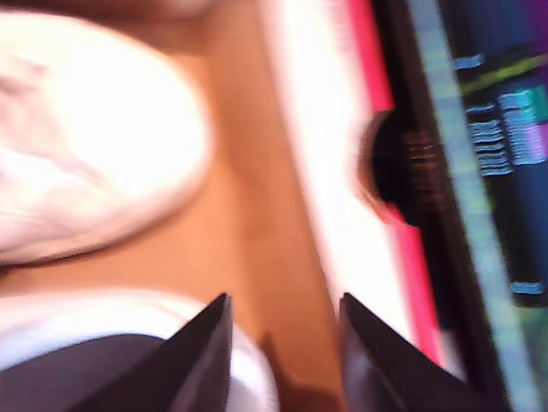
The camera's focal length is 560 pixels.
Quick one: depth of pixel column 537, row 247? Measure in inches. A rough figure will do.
8 in.
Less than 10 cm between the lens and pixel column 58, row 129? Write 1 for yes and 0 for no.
0
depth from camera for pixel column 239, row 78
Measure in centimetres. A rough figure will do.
25 cm.
